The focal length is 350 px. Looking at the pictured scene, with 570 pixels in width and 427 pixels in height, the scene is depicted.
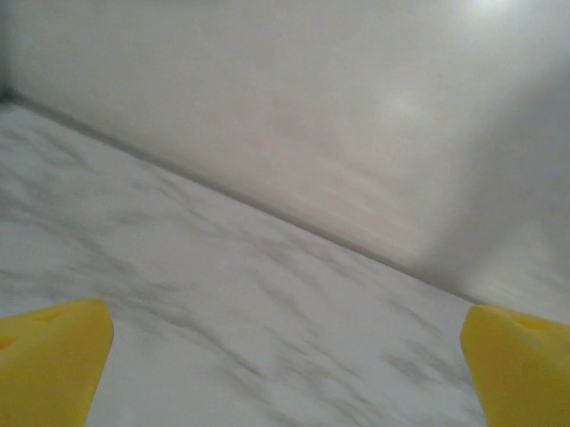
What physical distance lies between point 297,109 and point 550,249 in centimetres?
43.9

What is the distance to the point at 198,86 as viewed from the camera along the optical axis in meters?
0.437

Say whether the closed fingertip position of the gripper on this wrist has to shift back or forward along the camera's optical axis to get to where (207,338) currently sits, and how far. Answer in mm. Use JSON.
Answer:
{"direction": "forward", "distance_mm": 247}

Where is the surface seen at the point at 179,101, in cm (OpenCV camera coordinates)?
(-13.6, -14.4, 45.3)

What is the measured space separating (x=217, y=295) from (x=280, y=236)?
142 millimetres

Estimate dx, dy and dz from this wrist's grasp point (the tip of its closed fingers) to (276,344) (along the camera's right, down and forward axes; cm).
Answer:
(-0.9, 11.2, 27.6)

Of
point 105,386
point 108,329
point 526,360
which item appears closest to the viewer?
point 526,360

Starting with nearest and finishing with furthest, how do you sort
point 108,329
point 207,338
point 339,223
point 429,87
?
point 108,329 < point 207,338 < point 429,87 < point 339,223

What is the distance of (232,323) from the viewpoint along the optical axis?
36.6cm

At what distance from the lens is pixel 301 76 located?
16.22 inches

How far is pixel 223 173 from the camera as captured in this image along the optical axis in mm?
515

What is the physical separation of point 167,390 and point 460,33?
448mm

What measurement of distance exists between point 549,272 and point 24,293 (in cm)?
70.0

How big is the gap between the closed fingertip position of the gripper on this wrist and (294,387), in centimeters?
29.0

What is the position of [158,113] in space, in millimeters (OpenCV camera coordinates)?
(-169, -133, 468)

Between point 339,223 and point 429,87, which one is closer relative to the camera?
point 429,87

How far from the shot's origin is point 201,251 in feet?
1.356

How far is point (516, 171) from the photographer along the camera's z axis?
1.484 feet

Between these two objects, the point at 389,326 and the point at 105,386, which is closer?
the point at 105,386

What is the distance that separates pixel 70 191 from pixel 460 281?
59.6 cm

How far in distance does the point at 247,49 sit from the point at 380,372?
0.407 metres

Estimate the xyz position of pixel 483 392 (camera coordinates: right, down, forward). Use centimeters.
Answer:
(5.0, 4.5, 8.6)

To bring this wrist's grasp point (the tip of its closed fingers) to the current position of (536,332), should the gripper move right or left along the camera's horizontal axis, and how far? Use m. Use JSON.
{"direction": "right", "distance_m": 0.054}

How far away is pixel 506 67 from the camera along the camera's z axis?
1.237ft

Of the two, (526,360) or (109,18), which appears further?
(109,18)

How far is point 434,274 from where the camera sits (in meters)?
0.586

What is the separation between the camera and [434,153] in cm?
45.1
